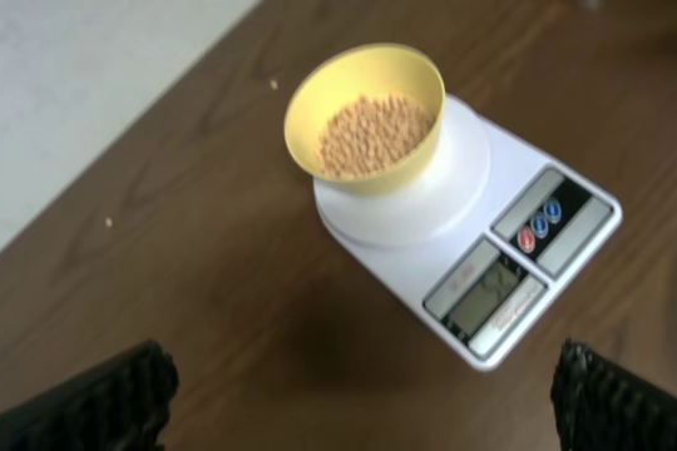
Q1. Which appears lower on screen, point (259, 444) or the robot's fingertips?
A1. Point (259, 444).

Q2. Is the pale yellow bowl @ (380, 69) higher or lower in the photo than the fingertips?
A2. Higher.

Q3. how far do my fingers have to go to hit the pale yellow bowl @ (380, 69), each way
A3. Right 0.4 in / up 1.7 in / forward 10.6 in.

